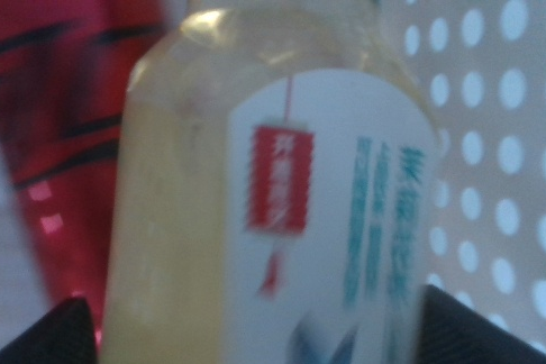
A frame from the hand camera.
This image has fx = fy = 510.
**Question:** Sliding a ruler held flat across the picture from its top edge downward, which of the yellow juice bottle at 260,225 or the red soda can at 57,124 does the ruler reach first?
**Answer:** the red soda can

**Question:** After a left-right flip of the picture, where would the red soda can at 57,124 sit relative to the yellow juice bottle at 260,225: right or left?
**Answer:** right

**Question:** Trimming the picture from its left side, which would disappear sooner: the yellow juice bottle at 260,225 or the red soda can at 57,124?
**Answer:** the red soda can

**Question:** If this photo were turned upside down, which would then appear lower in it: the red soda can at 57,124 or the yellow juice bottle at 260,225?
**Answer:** the red soda can

